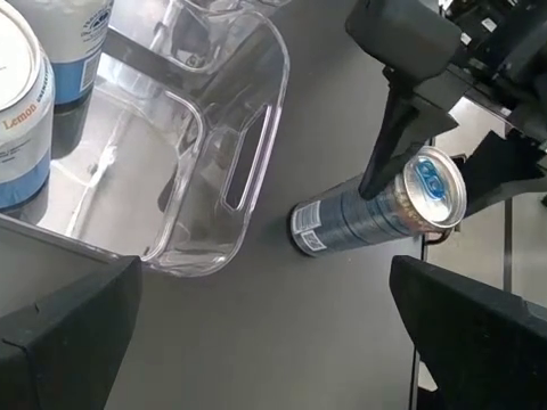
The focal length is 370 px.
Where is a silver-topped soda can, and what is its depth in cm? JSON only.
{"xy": [341, 222], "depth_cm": 28.2}
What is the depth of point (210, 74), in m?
0.317
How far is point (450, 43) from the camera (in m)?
0.162
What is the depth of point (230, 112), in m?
0.287
